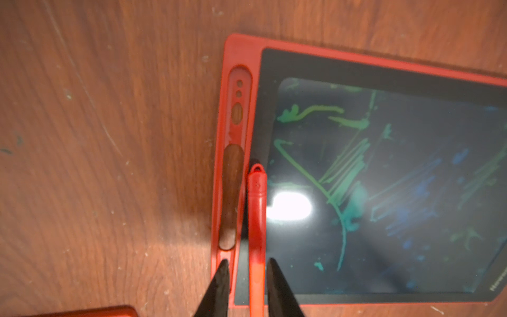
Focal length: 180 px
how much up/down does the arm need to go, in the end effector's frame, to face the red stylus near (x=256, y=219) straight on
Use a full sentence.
In the end effector frame, the vertical misalignment between the approach axis and the red stylus near (x=256, y=219) is 25 mm up.
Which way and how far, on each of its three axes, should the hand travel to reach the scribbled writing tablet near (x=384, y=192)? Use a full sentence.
Your fingertips get to the scribbled writing tablet near (x=384, y=192) if you move the hand 74 mm to the right, 30 mm up and 19 mm forward.
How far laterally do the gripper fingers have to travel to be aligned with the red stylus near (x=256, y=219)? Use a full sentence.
The lateral offset of the red stylus near (x=256, y=219) from the gripper fingertips is 3 mm to the right.
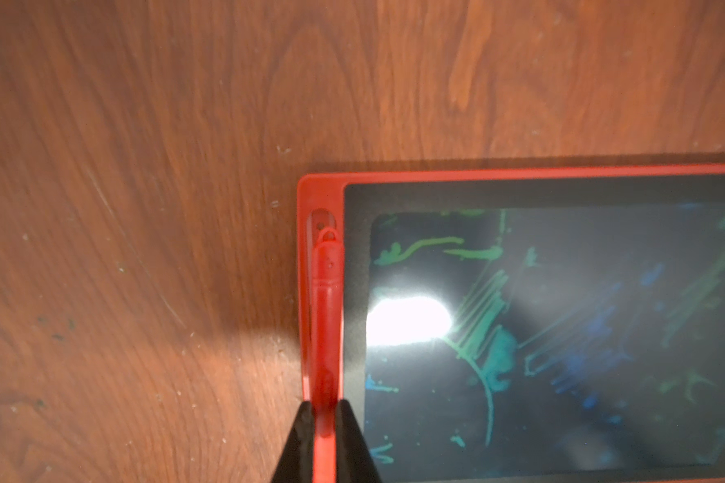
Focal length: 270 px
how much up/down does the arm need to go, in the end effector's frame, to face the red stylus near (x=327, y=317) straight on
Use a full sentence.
In the end effector frame, the vertical misalignment between the approach axis and the red stylus near (x=327, y=317) is 35 mm up.
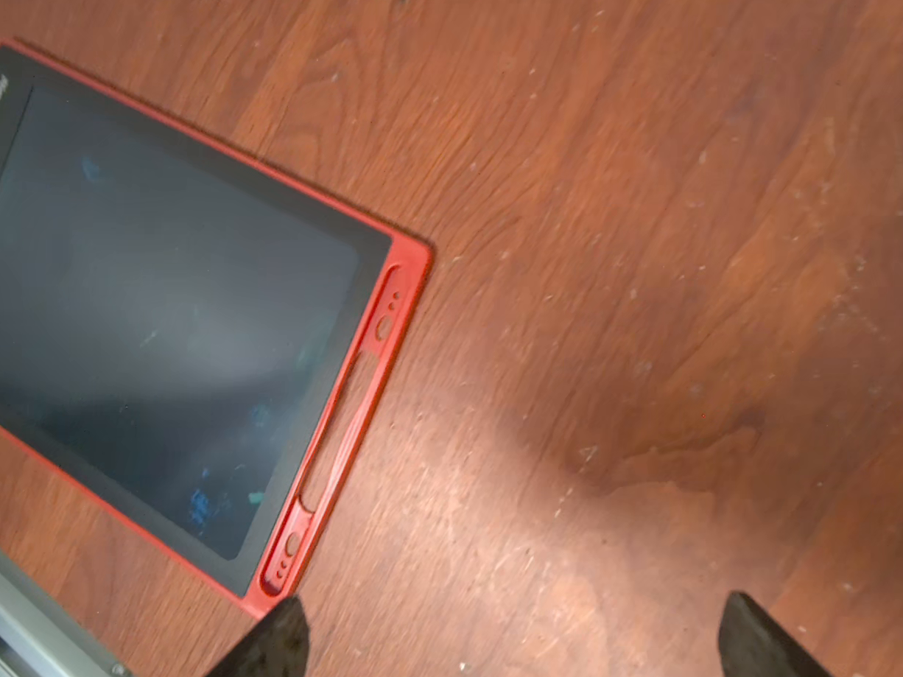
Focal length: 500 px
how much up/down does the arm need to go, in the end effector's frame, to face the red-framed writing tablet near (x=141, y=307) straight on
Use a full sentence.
In the end effector frame, the vertical misalignment between the approach axis and the red-framed writing tablet near (x=141, y=307) is 14 mm up.
